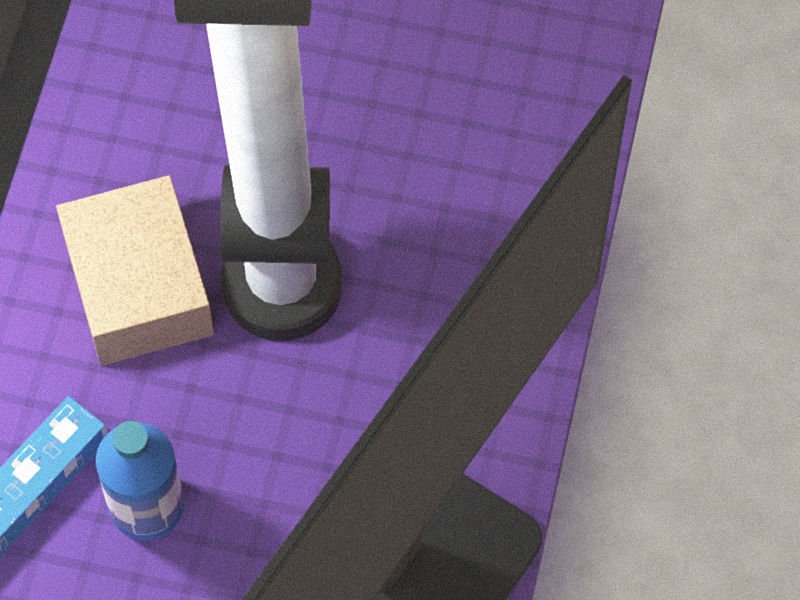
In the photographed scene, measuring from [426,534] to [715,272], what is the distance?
1.137 meters

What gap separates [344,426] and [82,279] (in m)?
0.278

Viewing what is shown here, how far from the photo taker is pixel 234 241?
2.330 m

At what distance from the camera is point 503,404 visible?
2.315 metres

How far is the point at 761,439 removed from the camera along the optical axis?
131.39 inches

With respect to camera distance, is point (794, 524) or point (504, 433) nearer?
point (504, 433)

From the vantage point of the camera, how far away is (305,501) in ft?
7.934

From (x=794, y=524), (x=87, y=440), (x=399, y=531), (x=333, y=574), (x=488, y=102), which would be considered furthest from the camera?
(x=794, y=524)

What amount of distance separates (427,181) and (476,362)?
1.547 feet

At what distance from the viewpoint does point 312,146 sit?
8.437 feet

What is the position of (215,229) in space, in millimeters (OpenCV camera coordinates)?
(-177, -68, 2534)

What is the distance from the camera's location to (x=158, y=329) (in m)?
2.439

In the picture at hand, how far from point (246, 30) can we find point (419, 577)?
26.11 inches

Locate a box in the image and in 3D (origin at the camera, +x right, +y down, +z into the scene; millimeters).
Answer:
(135,270), at (-245, -27, 2438)

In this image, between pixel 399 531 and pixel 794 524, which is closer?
pixel 399 531

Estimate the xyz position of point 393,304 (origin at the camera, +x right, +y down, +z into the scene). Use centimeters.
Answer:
(-0.6, 0.4, 250.1)

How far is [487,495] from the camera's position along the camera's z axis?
2411 millimetres

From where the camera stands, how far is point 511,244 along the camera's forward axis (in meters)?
2.001
